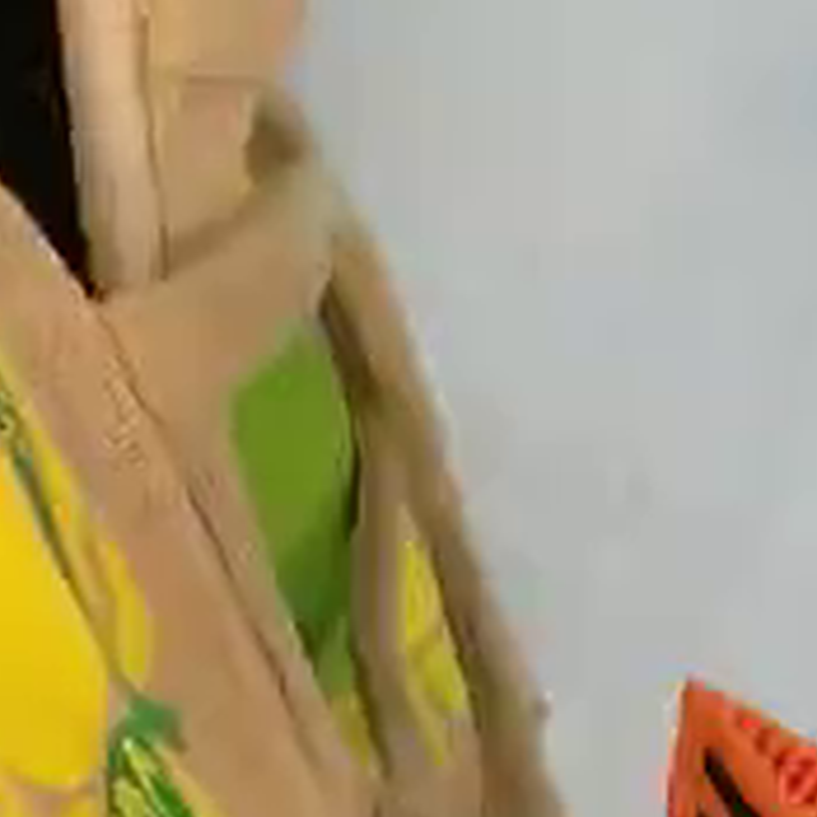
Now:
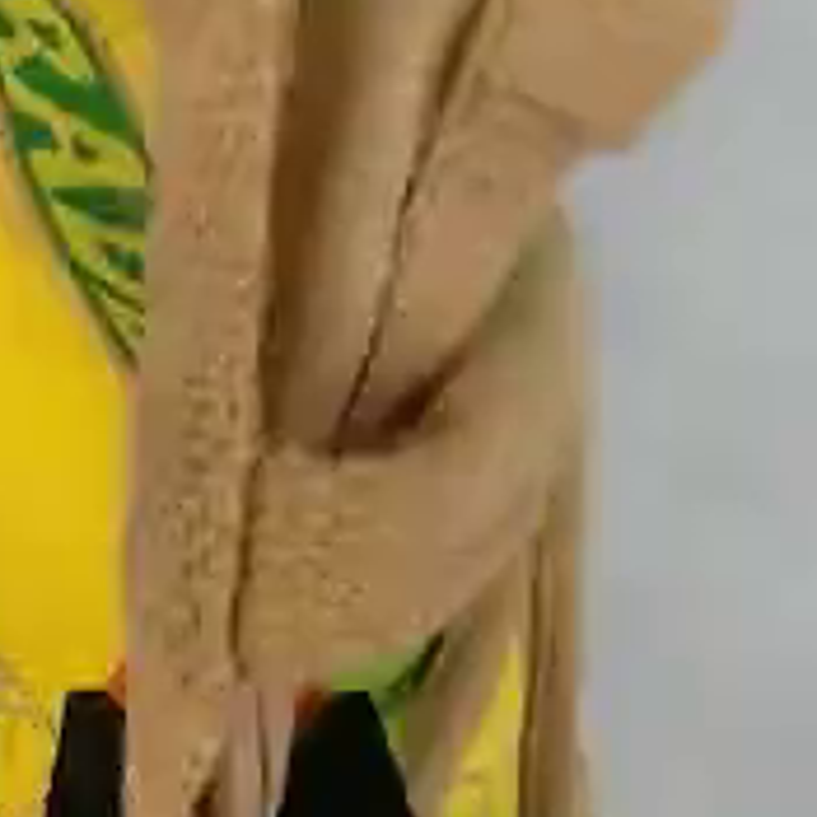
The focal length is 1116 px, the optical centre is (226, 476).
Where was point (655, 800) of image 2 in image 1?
out of view
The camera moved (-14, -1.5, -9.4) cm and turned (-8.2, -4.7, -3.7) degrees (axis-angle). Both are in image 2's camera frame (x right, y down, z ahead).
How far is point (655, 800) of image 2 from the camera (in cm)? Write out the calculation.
Same point in image 1: out of view, so can't triangulate
Estimated depth ≈ 61.5 cm
